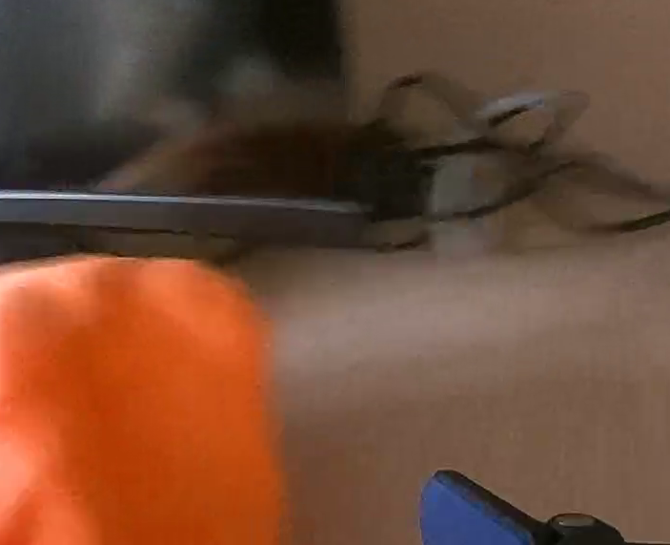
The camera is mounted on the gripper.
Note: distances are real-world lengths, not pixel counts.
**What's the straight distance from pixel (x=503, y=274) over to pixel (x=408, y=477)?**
Around 137 mm.

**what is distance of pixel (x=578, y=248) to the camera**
Around 374 mm.

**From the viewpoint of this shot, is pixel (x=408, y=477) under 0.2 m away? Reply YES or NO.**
NO.

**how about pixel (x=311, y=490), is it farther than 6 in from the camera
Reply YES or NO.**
YES.

